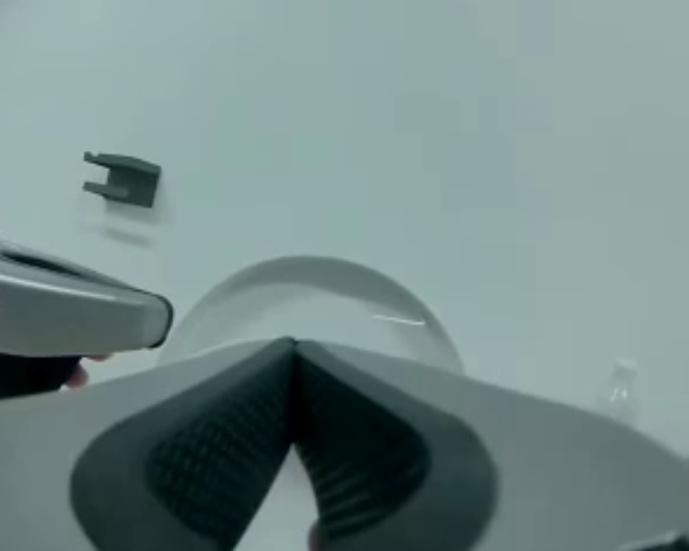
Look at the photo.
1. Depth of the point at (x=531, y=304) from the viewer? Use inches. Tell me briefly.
Close to 22.9 inches.
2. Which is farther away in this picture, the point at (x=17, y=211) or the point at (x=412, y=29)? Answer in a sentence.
The point at (x=17, y=211) is deeper.
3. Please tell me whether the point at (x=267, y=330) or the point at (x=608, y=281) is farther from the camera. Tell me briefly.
The point at (x=608, y=281), by depth.
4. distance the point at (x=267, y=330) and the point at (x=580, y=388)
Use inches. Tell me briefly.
Around 20.7 inches, point to point.
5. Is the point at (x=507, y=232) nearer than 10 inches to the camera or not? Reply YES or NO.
NO.
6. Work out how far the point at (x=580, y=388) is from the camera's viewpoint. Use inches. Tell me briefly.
22.4 inches, roughly.
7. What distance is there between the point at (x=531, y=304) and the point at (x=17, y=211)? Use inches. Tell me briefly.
About 53.1 inches, straight-line.
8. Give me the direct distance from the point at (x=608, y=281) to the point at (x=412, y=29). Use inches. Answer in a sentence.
That's roughly 23.7 inches.
